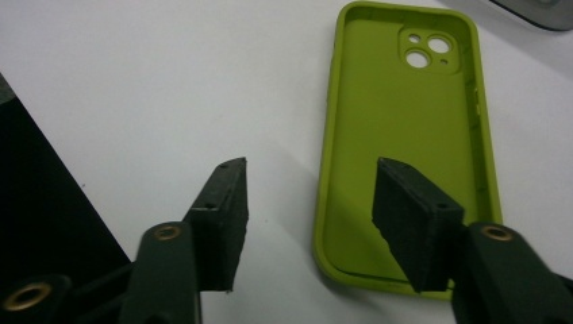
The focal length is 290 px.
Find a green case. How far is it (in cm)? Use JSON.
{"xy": [407, 116], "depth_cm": 15.4}
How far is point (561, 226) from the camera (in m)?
0.13
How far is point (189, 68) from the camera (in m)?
0.17
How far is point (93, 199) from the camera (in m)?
0.14
